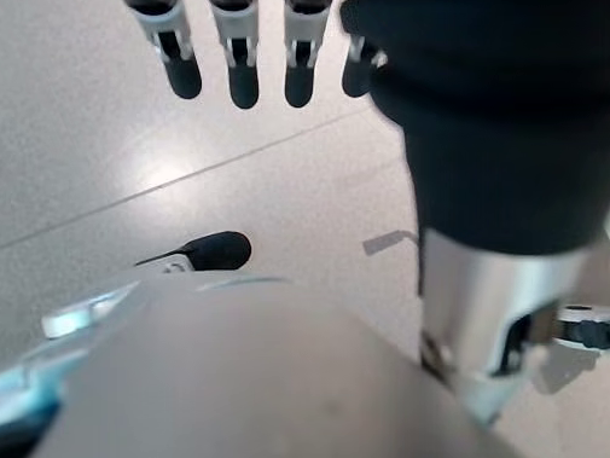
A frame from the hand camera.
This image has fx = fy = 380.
The spot at (249, 436) from the spot at (184, 432), distance in inches?
0.8
in the picture how much farther away the spot at (147, 183) is than the spot at (249, 436)
Measure in inches.
19.2
Does the spot at (420, 262) fall at a range of less than 2in from the camera? True or false?
false
